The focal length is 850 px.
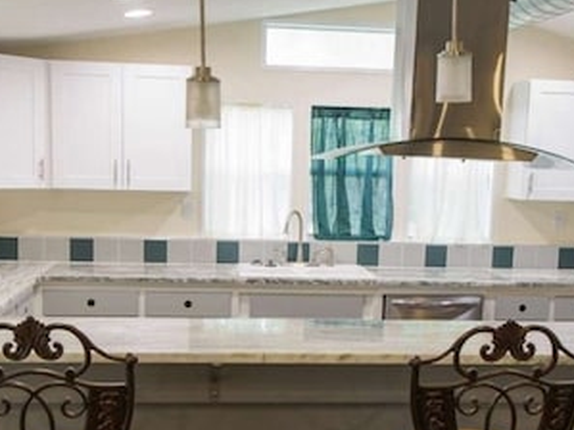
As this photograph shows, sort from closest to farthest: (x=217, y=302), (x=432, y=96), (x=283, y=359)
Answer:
(x=283, y=359) < (x=432, y=96) < (x=217, y=302)

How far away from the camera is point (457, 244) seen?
584 centimetres

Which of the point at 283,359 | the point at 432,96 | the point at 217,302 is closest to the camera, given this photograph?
the point at 283,359

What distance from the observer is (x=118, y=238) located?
221 inches

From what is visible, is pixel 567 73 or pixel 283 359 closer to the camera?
pixel 283 359

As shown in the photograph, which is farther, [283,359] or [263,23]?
[263,23]

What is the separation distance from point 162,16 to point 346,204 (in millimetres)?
1733

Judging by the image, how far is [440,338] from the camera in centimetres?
271

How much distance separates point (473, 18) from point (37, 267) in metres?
3.20

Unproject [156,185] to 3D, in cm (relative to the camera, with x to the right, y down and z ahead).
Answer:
(-81, -18, 537)

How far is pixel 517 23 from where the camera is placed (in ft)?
15.0

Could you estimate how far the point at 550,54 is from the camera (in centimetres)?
587

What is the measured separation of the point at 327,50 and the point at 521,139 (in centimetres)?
141

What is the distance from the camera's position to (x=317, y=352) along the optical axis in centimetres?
246

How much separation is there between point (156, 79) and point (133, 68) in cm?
15

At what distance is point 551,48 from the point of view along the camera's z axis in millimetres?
5873

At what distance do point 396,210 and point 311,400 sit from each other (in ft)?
10.7

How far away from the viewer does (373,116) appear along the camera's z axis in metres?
5.77

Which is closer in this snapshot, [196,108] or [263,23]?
[196,108]

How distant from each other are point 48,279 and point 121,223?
2.68 ft

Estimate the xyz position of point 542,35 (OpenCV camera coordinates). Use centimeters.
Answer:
(173, -121, 586)

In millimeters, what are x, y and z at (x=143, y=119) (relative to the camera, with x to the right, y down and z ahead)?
(-885, -579, 5314)

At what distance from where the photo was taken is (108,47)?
18.1ft
